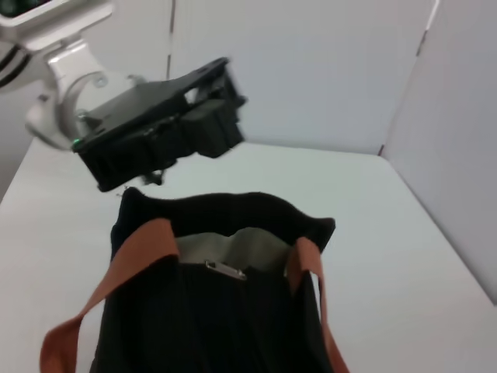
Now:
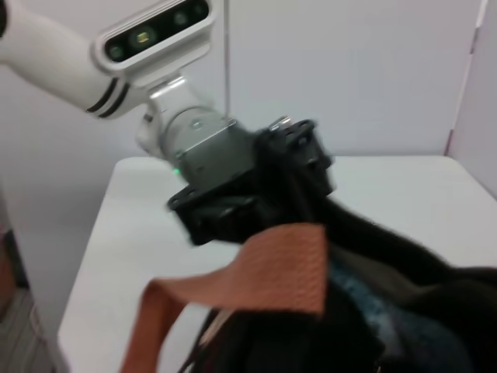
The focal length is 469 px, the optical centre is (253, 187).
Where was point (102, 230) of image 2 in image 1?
[13, 201]
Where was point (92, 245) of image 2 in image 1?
out of view
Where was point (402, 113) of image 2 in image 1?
[343, 109]
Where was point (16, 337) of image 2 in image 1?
out of view
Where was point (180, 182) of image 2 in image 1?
hidden
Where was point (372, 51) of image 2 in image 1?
[319, 44]
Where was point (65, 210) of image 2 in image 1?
out of view
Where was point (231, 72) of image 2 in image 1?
[173, 47]
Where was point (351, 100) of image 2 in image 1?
[294, 91]
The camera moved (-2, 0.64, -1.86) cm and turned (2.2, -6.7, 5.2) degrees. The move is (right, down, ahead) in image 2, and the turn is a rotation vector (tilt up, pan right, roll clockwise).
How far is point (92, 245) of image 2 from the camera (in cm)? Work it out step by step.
Same point in image 1: out of view, so can't triangulate
Estimated depth ≈ 60.1 cm
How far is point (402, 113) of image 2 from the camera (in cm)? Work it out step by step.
Same point in image 1: (343, 109)
Lens distortion: small
Without the rotation = (343, 109) rotated by (-2.2, 6.7, -5.2) degrees = (394, 115)
Disparity in x = 394 - 402 = -8 px, too small to triangulate
Estimated depth ≈ 82.7 cm
